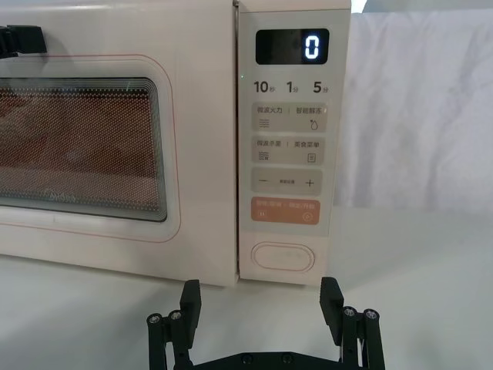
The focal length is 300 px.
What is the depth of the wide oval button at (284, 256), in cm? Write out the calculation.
Physical span ≈ 5.7 cm
Edges: (251, 254), (314, 259)
Span in the image = √((314 - 251)² + (259 - 254)²) = 63 px
Distance from the camera = focal length × physical span / span in the image = 300 × 5.7 / 63 = 27.1 cm
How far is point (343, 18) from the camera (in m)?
0.209
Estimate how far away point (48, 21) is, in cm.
24.2
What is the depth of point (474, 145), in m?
0.505
